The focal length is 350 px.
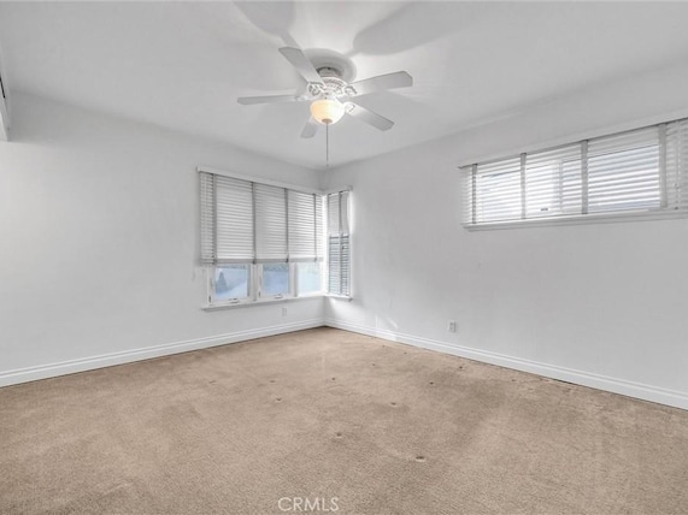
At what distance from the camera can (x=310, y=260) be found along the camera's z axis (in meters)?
5.44

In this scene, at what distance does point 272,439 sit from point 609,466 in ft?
6.24

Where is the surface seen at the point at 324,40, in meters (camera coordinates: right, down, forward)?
(-0.13, -1.42, 2.26)

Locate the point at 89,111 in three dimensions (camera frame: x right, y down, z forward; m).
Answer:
(-2.53, -1.46, 3.44)

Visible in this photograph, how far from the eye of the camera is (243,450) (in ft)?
6.67

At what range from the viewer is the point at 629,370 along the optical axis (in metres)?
2.80

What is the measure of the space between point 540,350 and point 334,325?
2.98 metres

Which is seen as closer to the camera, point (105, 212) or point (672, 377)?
point (672, 377)

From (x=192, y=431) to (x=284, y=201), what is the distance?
3.46 m

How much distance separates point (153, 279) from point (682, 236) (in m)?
4.85

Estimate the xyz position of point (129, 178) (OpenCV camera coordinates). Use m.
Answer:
(-2.29, -0.84, 3.70)

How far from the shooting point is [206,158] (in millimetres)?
4288

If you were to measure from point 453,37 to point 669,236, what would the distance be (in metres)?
2.21

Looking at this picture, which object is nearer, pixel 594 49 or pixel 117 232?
pixel 594 49

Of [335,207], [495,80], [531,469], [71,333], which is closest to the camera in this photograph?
[531,469]

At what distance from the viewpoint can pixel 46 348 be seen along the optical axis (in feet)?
10.5

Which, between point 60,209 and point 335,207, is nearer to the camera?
point 60,209

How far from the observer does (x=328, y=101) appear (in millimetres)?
2531

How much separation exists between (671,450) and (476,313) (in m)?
1.89

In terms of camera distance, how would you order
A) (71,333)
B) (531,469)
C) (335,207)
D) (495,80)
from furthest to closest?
(335,207), (71,333), (495,80), (531,469)

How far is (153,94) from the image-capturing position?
310 centimetres

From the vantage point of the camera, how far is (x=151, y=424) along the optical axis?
2352mm

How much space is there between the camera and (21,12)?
82.2 inches
